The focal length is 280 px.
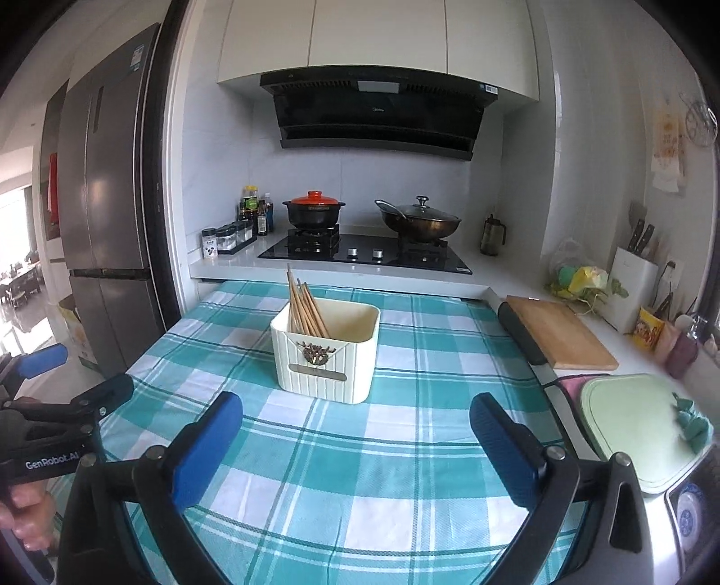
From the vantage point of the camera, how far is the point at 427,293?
833mm

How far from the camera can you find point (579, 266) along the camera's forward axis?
2.252 ft

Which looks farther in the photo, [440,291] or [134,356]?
[134,356]

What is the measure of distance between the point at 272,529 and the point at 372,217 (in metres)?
1.291

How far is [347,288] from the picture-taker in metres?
0.846

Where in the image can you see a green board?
[639, 432]

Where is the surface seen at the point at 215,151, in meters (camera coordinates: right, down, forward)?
(-0.562, -0.640, 0.873)

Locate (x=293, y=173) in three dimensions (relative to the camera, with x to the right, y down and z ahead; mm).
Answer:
(-304, -683, 1224)

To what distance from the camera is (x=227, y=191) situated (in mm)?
1047

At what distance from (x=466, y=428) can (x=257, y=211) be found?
1.236 m

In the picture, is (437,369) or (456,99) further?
(456,99)

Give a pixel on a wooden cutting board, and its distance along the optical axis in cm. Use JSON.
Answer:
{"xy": [560, 331], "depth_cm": 52.2}

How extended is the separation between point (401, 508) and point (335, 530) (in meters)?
0.086

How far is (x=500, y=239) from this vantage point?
1122 millimetres

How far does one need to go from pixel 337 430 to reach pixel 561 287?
0.838m

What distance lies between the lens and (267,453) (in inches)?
13.45

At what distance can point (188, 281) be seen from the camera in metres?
0.870

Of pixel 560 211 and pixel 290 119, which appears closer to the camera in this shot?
pixel 560 211

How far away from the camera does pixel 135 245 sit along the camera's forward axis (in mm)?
778
